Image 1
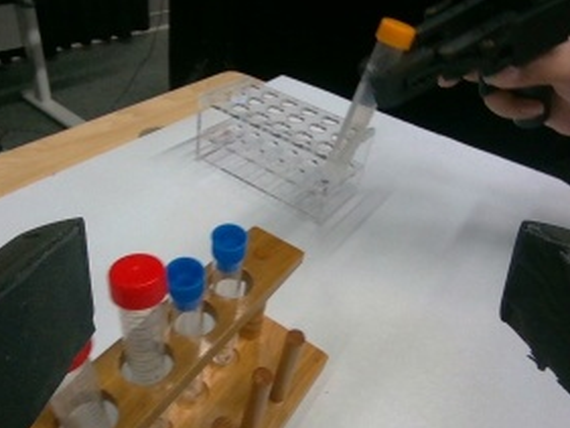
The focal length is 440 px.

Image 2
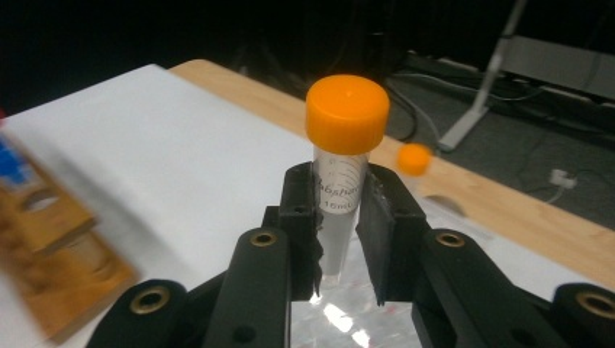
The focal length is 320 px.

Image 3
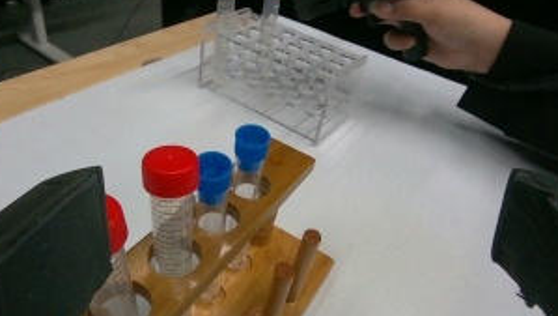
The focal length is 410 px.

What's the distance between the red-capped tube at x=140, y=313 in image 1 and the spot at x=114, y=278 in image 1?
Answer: approx 16 mm
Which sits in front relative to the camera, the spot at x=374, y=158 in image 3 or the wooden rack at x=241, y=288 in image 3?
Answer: The wooden rack at x=241, y=288 in image 3 is nearer the lens.
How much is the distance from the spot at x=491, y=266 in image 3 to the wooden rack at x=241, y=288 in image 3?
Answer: They're about 202 mm apart.
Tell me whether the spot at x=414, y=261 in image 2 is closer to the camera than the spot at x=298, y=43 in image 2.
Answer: Yep
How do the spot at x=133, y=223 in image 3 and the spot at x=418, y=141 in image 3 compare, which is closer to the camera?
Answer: The spot at x=133, y=223 in image 3, by the look of it.
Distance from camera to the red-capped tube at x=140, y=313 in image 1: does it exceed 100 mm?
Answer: Yep
